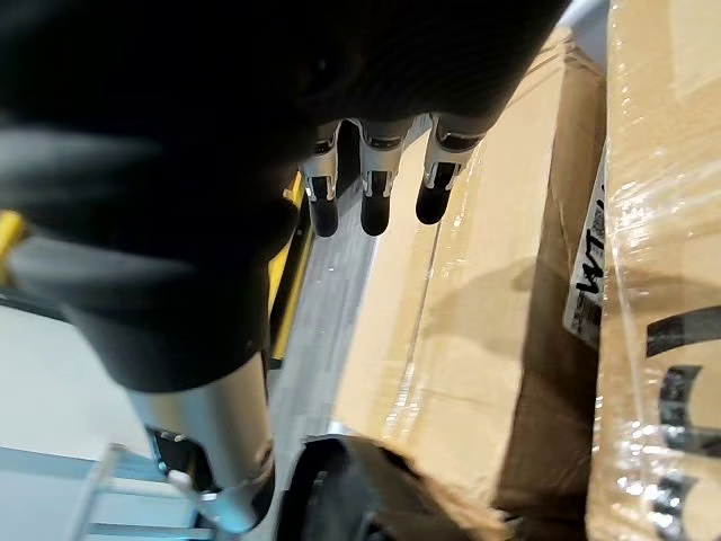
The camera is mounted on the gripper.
<question>Can you tell if the spot at pixel [160, 414] is more than 30 millimetres away from the camera?</question>
<answer>Yep</answer>
<question>Guess how far the spot at pixel [192, 384] is from the lens. In mm, please. Leave out the unit.</question>
<answer>75</answer>
<question>Could you tell me how far apart the spot at pixel [714, 68] and the spot at pixel [702, 26] really are (mm)? Leave out the unit.</question>
<answer>29</answer>
<question>How far is the spot at pixel [150, 414] from me, looking through this camera (mm)? Leave out the unit.</question>
<answer>82</answer>
